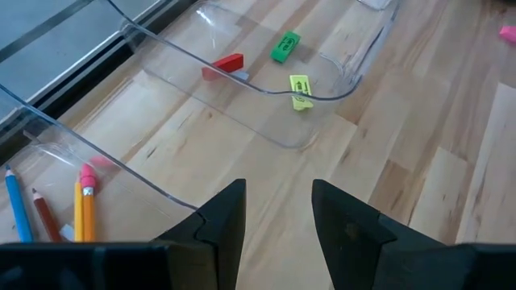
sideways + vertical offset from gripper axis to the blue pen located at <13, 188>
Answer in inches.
9.3 inches left / 2.4 inches down
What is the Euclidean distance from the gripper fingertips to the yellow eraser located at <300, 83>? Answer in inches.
9.1 inches
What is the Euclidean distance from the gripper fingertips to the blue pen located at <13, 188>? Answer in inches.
10.6 inches
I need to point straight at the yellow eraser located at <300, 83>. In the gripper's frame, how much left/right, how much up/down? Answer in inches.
1.5 inches right / 0.8 inches up
